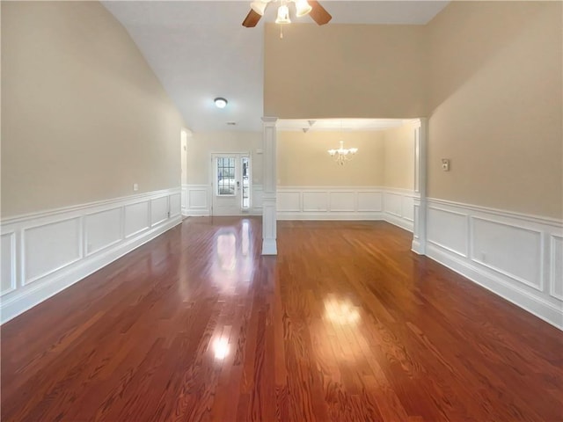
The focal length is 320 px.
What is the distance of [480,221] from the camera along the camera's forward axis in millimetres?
3893

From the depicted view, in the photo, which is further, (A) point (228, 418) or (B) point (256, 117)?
(B) point (256, 117)

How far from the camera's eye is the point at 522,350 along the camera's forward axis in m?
2.39

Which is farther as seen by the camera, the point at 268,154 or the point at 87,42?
the point at 268,154

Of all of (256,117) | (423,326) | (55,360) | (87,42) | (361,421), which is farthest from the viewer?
(256,117)

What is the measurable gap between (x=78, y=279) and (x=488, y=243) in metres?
4.91

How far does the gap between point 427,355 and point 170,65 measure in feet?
21.4

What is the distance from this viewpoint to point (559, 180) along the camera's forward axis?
2.77 metres

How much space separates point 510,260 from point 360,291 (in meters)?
1.59

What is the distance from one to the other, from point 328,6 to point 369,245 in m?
4.00

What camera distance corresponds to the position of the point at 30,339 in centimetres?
253

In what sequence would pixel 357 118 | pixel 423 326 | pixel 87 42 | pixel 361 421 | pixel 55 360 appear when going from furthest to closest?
pixel 357 118, pixel 87 42, pixel 423 326, pixel 55 360, pixel 361 421

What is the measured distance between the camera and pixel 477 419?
170cm

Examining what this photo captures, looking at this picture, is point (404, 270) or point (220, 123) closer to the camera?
point (404, 270)

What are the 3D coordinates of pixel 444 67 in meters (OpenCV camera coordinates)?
(2.32, -2.05, 4.61)

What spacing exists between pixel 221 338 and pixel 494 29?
4208mm

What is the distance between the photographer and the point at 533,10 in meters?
3.00

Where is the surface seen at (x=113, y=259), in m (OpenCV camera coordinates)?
(-2.54, 0.73, 4.87)

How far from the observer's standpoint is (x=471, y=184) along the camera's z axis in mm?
4078

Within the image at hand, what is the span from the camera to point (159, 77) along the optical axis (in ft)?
22.3

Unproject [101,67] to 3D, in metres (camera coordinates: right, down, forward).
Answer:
(-2.49, -1.99, 4.48)

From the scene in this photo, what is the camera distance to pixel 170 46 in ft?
19.1

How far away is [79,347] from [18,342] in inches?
20.3
